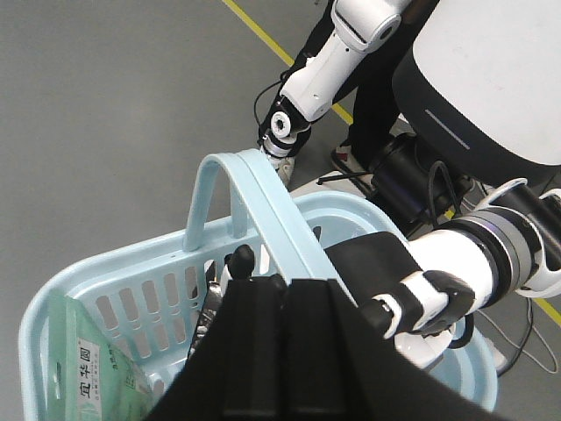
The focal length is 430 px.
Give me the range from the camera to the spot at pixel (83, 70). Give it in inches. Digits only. 61.2
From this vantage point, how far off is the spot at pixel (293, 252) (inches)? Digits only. 8.9
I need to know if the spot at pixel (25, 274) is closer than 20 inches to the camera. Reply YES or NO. NO.
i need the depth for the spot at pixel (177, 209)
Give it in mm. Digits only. 1335
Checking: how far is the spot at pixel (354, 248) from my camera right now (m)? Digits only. 0.247
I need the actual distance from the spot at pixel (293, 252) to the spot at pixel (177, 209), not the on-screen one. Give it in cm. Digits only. 115.5
